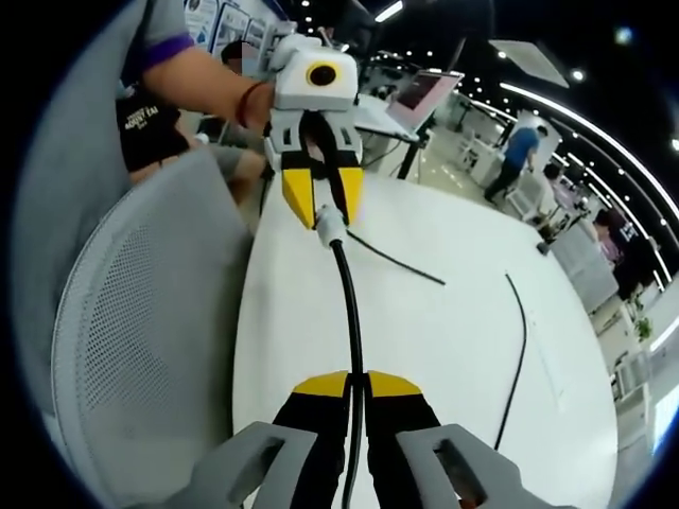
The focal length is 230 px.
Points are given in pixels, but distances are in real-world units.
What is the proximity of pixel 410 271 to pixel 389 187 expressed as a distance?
0.309 meters

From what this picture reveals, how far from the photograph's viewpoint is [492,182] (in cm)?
297.5

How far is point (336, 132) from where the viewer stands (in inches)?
7.30

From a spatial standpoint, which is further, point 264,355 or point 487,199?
point 487,199

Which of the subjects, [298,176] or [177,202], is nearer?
[298,176]

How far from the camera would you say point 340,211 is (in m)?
0.167

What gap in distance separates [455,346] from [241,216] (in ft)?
1.364

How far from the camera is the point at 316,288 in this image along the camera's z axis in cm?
31.8

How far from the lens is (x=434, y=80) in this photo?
1.603 ft

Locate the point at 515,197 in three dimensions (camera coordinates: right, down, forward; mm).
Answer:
(2169, -884, 2283)

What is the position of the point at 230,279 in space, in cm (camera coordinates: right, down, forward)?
(-17.3, 2.1, 29.3)

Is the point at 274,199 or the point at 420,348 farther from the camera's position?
the point at 274,199

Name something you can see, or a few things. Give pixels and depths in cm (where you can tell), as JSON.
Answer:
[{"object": "cable", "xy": [350, 319]}, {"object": "gland", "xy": [330, 223], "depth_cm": 15.3}]

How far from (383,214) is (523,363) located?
0.447m

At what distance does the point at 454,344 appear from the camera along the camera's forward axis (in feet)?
1.030

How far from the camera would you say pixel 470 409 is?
24.2cm

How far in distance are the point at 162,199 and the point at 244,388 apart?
23.0cm

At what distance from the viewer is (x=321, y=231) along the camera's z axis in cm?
15.4
